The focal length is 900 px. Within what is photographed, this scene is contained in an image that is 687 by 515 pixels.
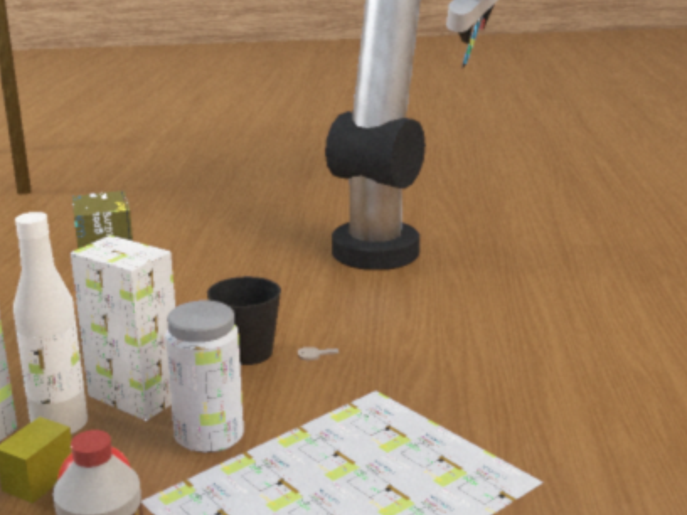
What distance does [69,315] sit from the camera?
2.863 feet

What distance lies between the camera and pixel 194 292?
1234mm

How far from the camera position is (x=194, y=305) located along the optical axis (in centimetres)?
87.3

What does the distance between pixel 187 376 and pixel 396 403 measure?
24.3 centimetres

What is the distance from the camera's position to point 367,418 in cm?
94.4

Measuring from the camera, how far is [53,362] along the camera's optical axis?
2.854ft

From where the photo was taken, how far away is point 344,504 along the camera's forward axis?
0.81 metres

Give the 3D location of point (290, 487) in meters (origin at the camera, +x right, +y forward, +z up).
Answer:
(-0.050, 0.834, -0.211)

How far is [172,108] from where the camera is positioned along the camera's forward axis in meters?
2.31

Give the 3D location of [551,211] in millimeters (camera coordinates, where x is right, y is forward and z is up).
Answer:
(334, 1525, 76)

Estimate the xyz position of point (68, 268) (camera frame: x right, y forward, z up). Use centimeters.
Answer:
(-41.5, 131.4, -1.8)

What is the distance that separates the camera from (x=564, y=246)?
1381 millimetres

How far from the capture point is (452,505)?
2.680 feet

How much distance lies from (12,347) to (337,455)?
457 mm
